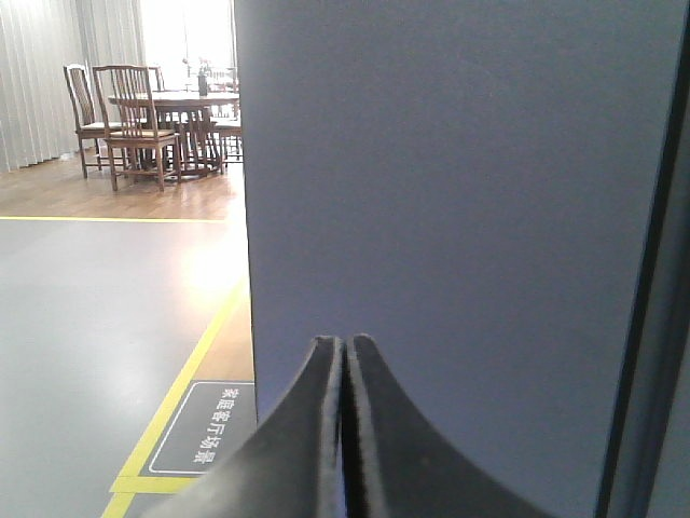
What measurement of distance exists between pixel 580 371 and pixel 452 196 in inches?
9.05

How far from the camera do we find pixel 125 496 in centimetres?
138.7

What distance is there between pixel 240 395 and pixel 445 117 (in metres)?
1.50

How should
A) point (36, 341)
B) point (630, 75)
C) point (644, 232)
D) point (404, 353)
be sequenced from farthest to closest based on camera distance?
1. point (36, 341)
2. point (404, 353)
3. point (644, 232)
4. point (630, 75)

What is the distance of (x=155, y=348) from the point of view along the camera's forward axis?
82.64 inches

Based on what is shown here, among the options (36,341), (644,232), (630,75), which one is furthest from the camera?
(36,341)

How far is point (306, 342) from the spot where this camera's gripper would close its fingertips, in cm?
44.3

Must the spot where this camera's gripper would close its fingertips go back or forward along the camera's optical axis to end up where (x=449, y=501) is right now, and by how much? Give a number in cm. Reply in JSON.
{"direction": "back", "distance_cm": 5.9}

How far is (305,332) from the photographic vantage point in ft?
1.82

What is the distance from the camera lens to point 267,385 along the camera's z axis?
1.879ft

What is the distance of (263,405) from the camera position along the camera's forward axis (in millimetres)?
585

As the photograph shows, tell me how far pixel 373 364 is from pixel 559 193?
435 millimetres

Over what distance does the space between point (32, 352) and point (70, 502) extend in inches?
36.50

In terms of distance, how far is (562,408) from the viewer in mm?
566

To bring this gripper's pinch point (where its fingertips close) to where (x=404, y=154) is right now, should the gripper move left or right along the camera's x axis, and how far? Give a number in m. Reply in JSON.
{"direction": "right", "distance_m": 0.056}

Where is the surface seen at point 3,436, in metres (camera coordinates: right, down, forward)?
(-1.041, 0.581, 1.639)

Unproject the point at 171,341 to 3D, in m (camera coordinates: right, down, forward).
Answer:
(-0.693, 0.383, 2.148)

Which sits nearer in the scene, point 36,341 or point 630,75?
point 630,75

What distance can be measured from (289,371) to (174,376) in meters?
1.49

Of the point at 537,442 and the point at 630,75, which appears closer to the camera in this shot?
the point at 630,75

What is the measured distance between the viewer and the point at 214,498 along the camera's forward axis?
0.200ft

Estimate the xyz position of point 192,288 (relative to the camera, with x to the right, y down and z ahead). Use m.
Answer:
(-0.751, 0.210, 2.634)

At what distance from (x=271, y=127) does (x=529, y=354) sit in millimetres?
343

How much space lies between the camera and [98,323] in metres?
2.33

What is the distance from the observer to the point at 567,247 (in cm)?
50.5

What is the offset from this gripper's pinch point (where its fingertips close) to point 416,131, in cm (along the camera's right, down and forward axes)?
(6.6, -13.5, 36.4)
